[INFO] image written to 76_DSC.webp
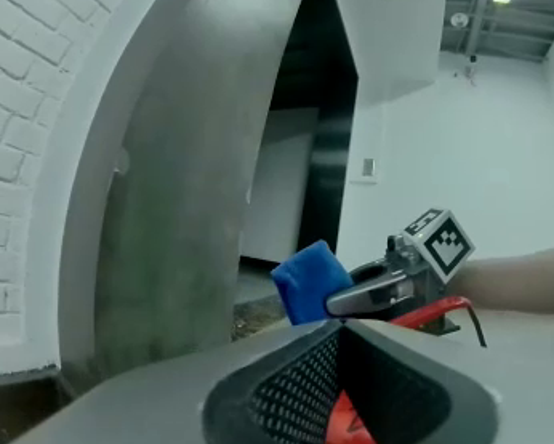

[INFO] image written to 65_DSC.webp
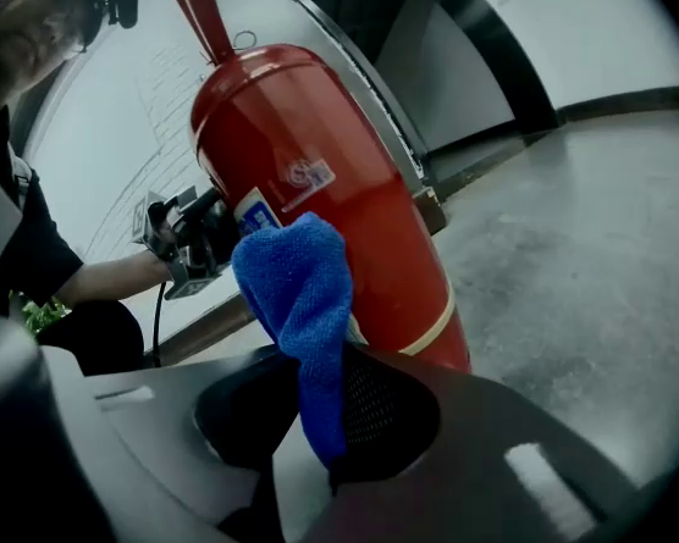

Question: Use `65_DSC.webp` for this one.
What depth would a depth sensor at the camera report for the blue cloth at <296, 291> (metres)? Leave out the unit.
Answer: 0.09

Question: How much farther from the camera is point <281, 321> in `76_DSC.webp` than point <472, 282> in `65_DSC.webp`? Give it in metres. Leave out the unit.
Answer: 1.11

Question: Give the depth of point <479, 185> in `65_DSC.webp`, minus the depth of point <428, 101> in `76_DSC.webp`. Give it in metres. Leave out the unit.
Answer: -1.50

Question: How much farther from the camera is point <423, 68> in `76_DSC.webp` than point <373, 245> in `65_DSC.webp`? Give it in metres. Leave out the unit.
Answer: 1.97

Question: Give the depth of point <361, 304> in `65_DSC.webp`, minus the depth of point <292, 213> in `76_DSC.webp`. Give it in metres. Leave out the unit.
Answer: -3.09

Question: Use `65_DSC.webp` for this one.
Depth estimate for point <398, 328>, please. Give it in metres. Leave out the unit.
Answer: 0.12

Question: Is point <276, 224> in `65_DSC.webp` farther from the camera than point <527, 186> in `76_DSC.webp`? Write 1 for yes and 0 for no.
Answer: 0

